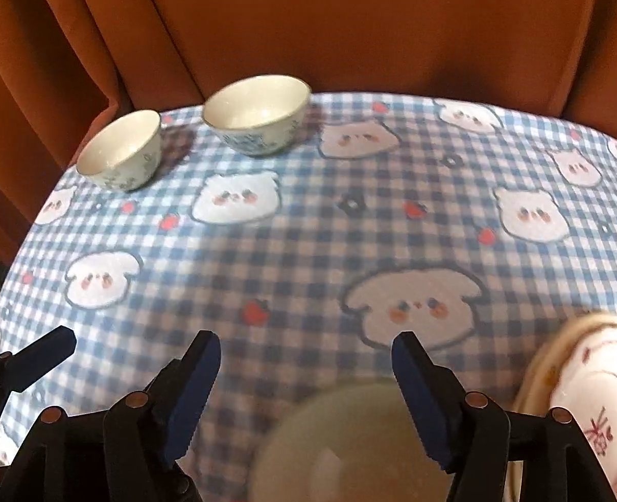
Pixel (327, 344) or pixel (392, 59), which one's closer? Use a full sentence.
From the camera's viewpoint, the closer of pixel (392, 59) and pixel (327, 344) is pixel (327, 344).
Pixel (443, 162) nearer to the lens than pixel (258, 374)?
no
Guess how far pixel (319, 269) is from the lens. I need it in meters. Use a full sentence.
The distance between the camera and pixel (319, 269) comes out to 0.276 metres.
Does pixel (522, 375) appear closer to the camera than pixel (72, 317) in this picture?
yes
